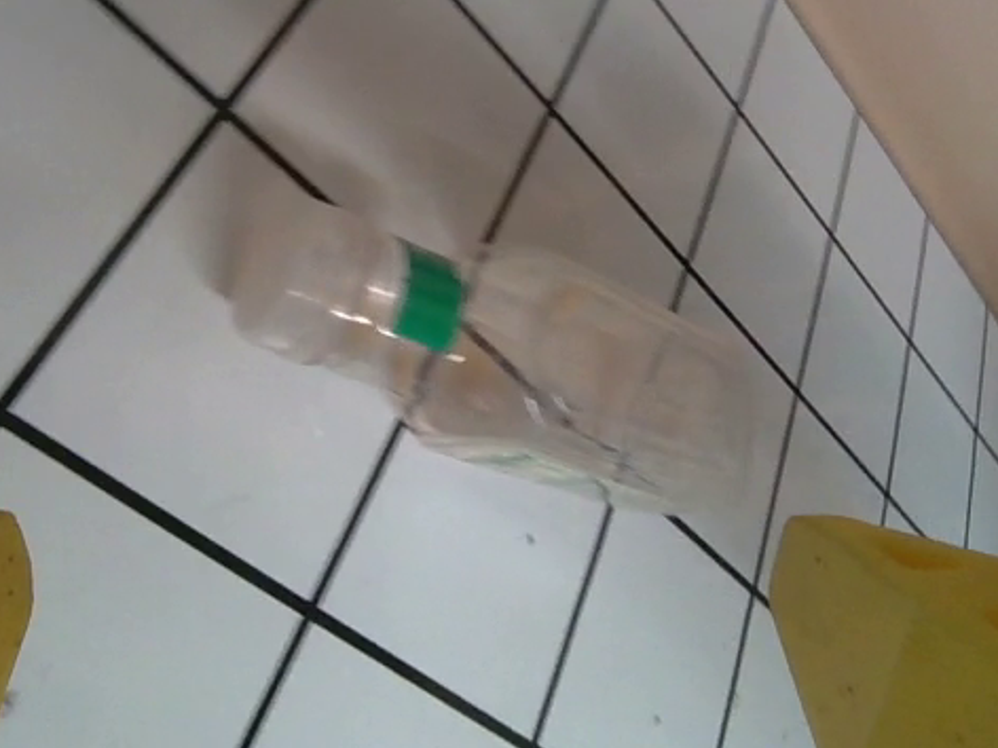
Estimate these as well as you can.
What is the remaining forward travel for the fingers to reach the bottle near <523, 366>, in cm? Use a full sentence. The bottle near <523, 366> lies ahead of the gripper tips, along the gripper axis, by 13.1 cm.
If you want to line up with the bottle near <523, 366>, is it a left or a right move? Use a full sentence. Relative to my fingers, the bottle near <523, 366> is on my right.
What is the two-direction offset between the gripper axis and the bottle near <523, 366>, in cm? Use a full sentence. The in-plane displacement from the gripper axis to the bottle near <523, 366> amounts to 3.6 cm right and 6.4 cm down.
